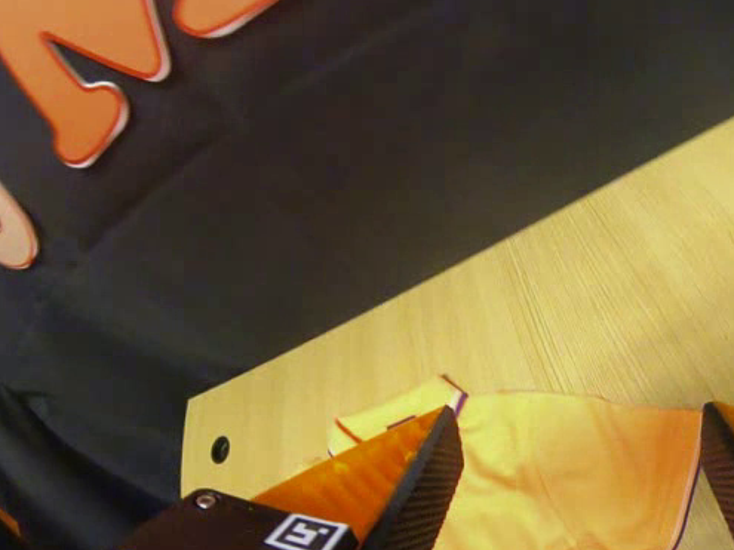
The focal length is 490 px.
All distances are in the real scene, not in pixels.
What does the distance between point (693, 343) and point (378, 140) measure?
334 mm

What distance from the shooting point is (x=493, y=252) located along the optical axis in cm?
53.7

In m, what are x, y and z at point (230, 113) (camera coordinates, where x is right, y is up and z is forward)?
(-0.132, 0.149, 0.391)

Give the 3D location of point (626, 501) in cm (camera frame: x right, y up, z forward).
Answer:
(16.0, -19.3, 26.9)

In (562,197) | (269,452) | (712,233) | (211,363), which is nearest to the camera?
(712,233)

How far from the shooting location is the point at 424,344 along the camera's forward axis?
1.701ft

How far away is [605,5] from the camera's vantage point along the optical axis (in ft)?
0.948

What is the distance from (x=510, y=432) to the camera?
0.378m

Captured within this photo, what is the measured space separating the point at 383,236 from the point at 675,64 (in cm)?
36.6

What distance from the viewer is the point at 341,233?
1.702 ft

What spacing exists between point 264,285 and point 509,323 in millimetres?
301

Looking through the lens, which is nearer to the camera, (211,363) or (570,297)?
(570,297)

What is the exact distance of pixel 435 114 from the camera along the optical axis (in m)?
0.393

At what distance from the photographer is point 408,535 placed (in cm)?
10.2

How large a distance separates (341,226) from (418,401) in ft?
0.711

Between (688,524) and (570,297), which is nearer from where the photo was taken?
(688,524)

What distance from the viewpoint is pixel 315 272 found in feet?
1.873

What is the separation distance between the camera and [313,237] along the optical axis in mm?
522

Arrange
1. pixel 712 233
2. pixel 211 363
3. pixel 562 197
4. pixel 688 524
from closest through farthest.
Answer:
pixel 688 524, pixel 712 233, pixel 562 197, pixel 211 363

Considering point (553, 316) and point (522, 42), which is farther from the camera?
point (553, 316)

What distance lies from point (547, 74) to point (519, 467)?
38.0 cm

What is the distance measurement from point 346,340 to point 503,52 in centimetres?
43.1

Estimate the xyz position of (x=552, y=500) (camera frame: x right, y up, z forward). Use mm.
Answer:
(120, -202, 312)
